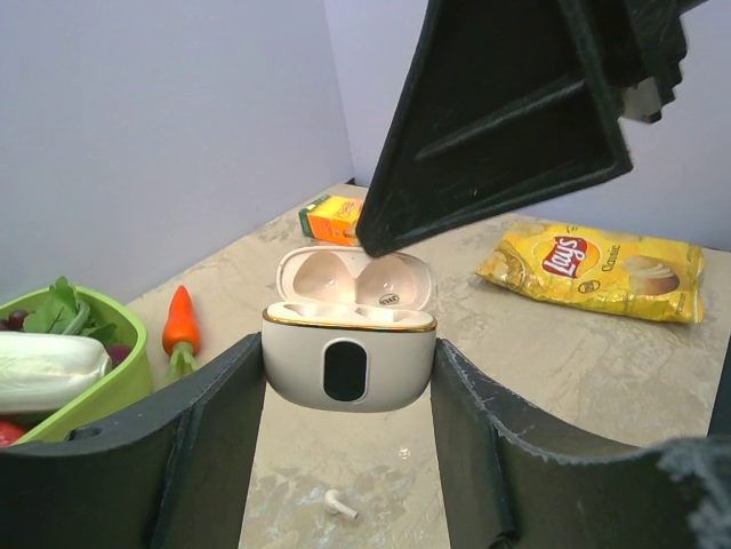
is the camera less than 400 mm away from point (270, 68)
No
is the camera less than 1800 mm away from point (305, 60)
Yes
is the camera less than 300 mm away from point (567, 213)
No
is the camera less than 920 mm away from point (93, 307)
Yes
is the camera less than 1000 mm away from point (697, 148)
Yes
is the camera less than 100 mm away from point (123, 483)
Yes
